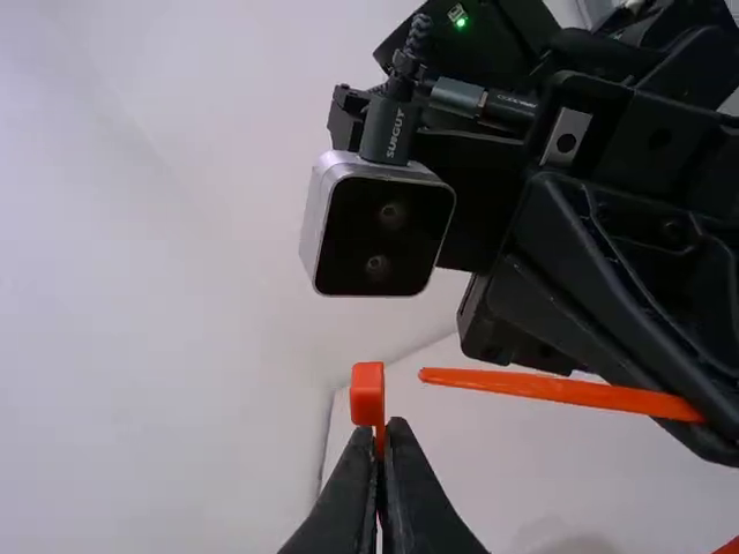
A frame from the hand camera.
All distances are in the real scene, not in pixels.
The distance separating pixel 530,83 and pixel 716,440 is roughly 17.4cm.
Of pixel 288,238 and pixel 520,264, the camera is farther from pixel 288,238.
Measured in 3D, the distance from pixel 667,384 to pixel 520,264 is 5.4cm.
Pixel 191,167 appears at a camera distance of 84.8cm.
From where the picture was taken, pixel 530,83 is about 20.6cm away.
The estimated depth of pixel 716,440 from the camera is 8.1cm.
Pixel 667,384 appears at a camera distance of 9.1cm.
